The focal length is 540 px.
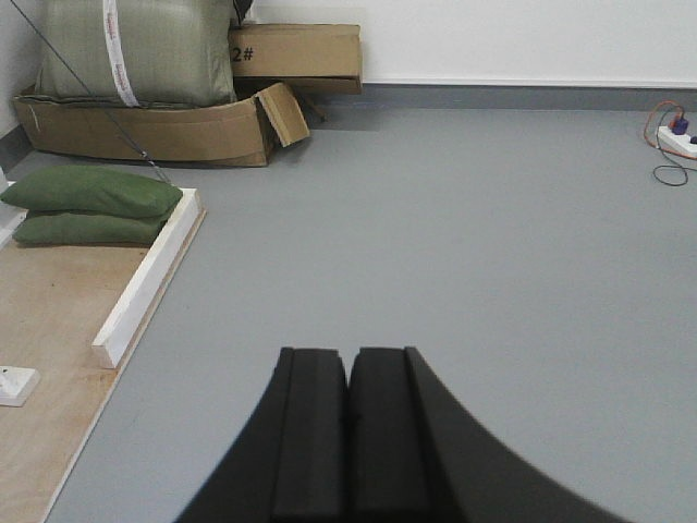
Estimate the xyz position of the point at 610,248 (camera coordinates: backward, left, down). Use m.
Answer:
(-1.598, -0.772, 0.016)

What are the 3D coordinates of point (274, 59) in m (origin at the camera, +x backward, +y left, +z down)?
(-2.036, 0.275, -0.694)

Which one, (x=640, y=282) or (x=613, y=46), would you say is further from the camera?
(x=613, y=46)

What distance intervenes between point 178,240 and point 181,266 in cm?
7.8

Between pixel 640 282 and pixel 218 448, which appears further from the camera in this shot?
pixel 640 282

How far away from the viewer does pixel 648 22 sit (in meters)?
2.122

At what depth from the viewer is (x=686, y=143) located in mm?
2063

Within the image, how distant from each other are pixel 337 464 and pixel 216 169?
199.9cm

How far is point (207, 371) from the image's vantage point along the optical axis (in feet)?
4.124

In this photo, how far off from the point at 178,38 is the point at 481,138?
1.186 metres

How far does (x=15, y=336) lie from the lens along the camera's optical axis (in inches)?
52.51

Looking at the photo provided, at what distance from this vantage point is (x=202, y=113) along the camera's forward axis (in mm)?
1843

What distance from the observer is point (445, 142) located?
2153 mm

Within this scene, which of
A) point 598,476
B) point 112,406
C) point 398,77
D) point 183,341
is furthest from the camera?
point 398,77

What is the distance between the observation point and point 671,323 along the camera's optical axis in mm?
1361

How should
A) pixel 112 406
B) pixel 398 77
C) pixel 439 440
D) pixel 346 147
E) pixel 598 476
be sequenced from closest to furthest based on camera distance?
pixel 439 440
pixel 598 476
pixel 112 406
pixel 346 147
pixel 398 77

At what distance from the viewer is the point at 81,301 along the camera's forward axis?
142.8cm

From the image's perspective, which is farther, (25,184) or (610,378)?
(25,184)

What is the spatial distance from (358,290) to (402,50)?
1263mm

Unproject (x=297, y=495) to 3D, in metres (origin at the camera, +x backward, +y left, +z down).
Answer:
(-0.088, 0.008, 0.041)

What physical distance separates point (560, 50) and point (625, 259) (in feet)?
3.519

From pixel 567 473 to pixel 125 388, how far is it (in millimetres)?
948

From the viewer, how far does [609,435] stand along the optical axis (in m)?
1.112
